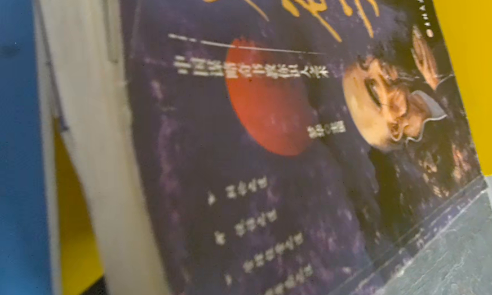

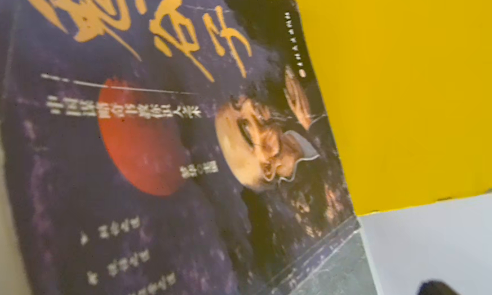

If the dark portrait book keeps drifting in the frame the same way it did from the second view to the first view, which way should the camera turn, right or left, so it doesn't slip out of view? right
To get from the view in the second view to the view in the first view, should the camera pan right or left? left
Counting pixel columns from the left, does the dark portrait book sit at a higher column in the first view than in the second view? yes
